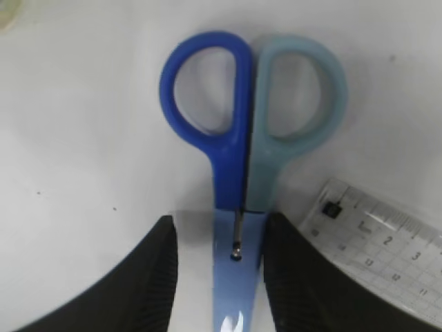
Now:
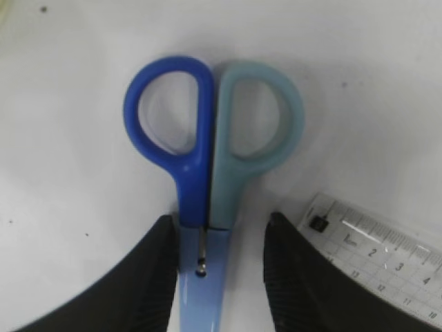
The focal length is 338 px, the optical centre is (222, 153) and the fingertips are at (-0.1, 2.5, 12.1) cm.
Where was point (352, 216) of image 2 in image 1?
[367, 203]
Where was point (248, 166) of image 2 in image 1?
[287, 147]
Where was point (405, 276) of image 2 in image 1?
[421, 265]
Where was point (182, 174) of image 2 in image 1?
[218, 155]
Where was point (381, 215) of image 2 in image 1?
[399, 202]
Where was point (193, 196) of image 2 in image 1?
[229, 178]
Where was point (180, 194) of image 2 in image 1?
[215, 176]
